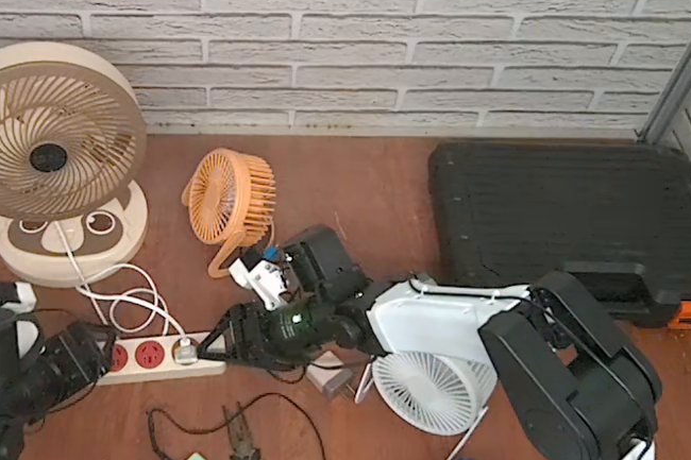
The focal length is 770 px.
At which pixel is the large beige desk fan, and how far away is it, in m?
(48, 139), 0.873 m
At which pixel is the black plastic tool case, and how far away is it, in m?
(628, 233), 1.011 m
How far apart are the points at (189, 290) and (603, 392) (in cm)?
58.9
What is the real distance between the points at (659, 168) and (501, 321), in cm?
65.3
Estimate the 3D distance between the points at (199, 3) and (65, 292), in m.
0.443
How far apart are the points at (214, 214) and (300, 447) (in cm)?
31.7
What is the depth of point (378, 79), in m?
1.193
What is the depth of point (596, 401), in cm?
56.2
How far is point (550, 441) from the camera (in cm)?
57.4
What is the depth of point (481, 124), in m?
1.262
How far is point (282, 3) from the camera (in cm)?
108.5
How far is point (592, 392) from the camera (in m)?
0.566
